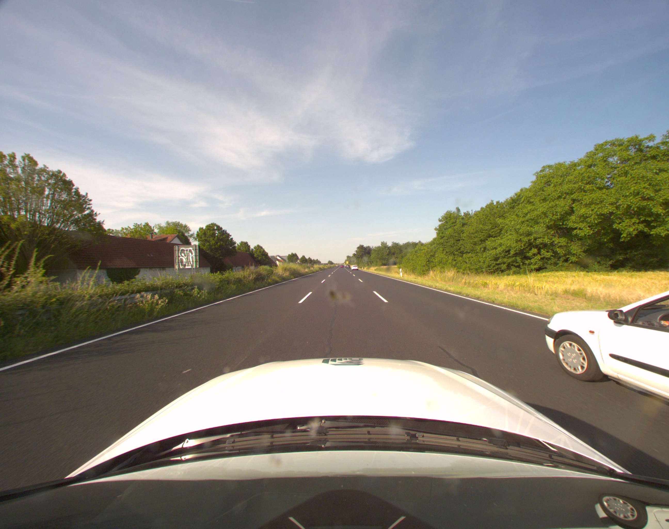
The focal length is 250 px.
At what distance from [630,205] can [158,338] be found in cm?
2716

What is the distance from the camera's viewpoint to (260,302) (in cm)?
1074

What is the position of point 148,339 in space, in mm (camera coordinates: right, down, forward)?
(-4048, 1605, 5319)

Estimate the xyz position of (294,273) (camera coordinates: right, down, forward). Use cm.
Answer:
(-573, 130, 3236)

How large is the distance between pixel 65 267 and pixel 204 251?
2736 cm

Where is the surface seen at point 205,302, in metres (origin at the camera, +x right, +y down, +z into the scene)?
(-5.76, 1.66, 10.82)

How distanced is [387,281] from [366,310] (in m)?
13.4

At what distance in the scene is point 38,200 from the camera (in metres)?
18.9

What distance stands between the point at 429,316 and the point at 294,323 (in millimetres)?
3850

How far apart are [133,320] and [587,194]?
26.6 m

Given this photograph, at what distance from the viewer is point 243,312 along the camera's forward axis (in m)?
8.33

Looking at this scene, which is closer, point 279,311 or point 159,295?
point 279,311

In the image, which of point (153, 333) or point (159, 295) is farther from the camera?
point (159, 295)

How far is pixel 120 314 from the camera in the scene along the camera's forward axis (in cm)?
715

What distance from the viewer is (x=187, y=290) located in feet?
34.2

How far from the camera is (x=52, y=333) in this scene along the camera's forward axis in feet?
17.6

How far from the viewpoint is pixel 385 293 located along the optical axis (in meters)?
13.3

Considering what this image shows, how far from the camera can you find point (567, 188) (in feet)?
63.1

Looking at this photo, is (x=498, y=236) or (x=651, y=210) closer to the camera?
(x=651, y=210)

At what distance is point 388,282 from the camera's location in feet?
67.7

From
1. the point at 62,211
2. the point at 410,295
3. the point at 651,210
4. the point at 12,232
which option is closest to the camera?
the point at 410,295

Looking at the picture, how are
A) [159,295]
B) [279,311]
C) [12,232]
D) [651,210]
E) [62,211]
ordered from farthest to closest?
[62,211] → [12,232] → [651,210] → [159,295] → [279,311]

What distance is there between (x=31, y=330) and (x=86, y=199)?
25284 millimetres
